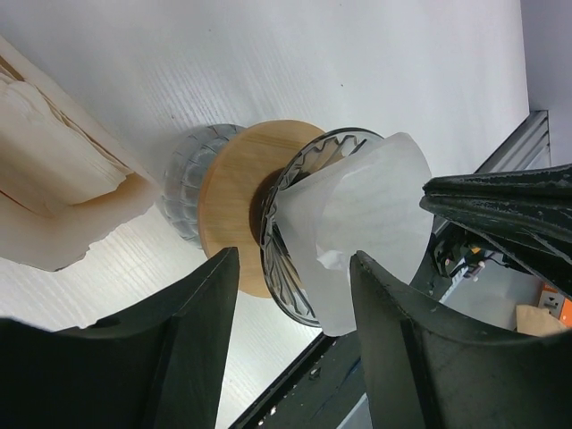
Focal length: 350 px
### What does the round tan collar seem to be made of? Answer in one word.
Wood

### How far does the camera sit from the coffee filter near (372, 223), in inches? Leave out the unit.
6.6

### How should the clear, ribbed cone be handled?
Gently, as it may break

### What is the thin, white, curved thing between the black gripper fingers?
A paper coffee filter

